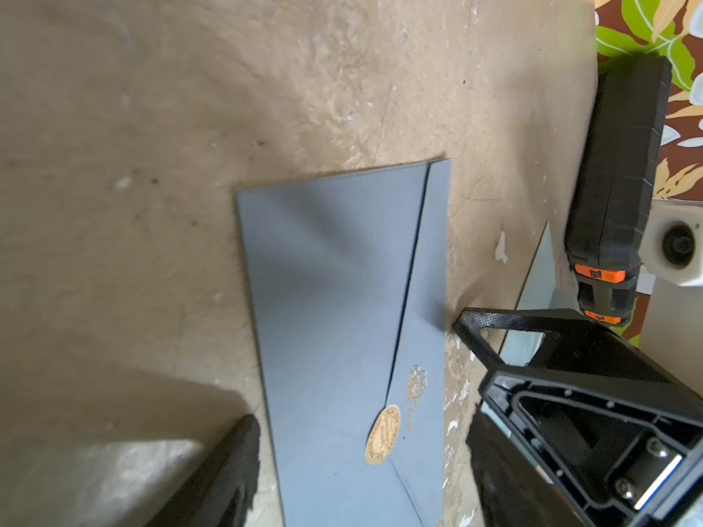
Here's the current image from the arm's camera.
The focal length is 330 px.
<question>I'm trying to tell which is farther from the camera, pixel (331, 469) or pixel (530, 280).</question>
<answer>pixel (530, 280)</answer>
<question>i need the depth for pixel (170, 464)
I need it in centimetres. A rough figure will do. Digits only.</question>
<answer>9</answer>
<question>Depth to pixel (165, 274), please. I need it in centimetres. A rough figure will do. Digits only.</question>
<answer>8</answer>
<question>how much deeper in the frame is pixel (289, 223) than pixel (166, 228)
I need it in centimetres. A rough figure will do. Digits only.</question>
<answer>2</answer>
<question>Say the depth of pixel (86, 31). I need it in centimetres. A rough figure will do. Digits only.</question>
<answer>6</answer>
